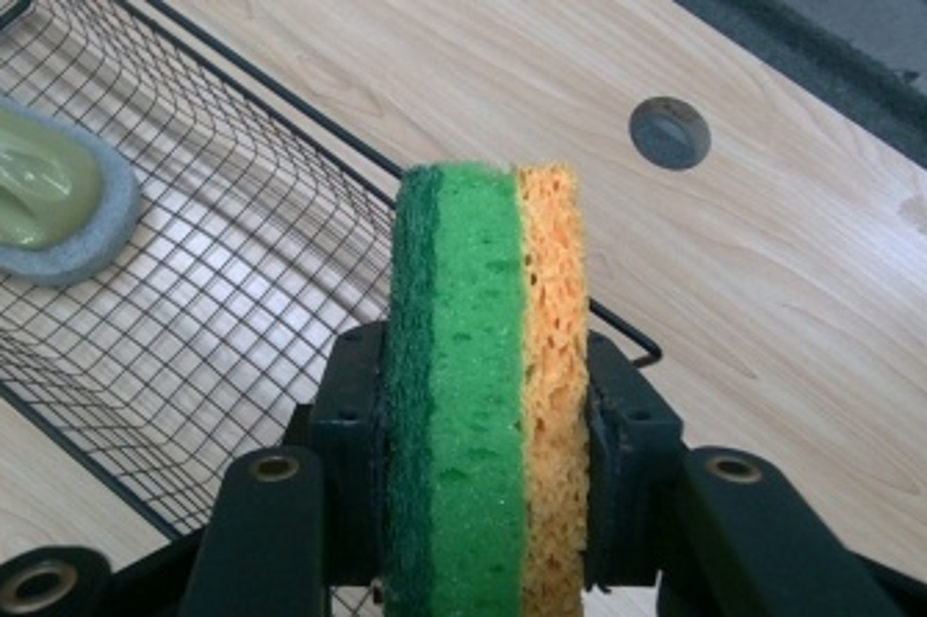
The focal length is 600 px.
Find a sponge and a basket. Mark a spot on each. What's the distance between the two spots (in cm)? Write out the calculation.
Sponge: pixel (485, 341), depth: about 7.6 cm
Basket: pixel (156, 361), depth: about 29.0 cm
Gap in the image plane: about 13.5 cm
Depth gap = 29.0 - 7.6 = 21.4 cm
Distance = sqrt(gap in the image plane^2 + depth gap^2) = sqrt(13.5^2 + 21.4^2) = 25.3 cm
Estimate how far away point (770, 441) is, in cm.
30.3
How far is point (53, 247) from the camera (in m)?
0.279
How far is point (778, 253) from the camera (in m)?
0.332
